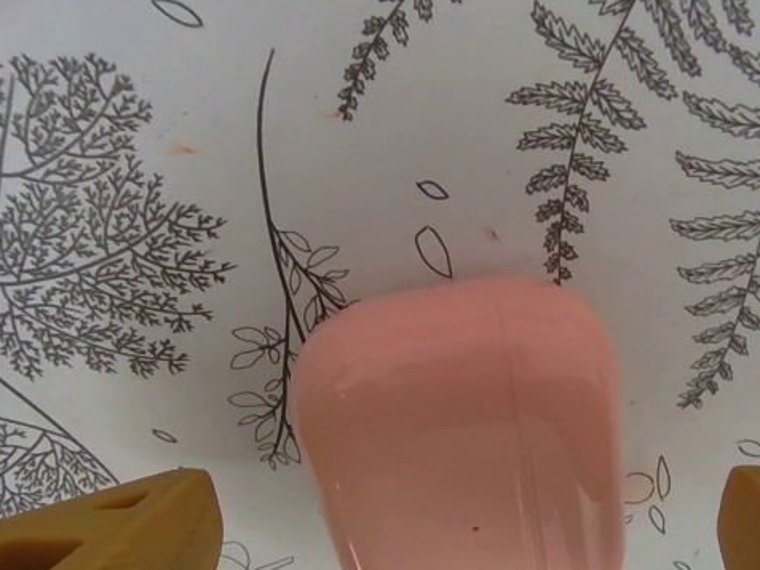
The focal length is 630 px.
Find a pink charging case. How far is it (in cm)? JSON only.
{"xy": [457, 455], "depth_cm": 8.4}
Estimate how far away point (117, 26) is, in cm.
7.4
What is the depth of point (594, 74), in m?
0.080
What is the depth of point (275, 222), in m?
0.086
